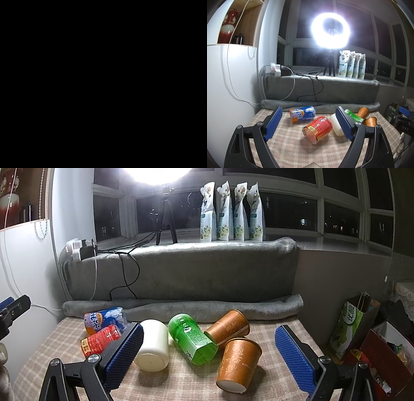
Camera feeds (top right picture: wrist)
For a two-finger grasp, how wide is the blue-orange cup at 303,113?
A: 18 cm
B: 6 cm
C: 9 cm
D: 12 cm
B
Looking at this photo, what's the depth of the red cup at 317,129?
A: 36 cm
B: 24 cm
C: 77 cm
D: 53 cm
B
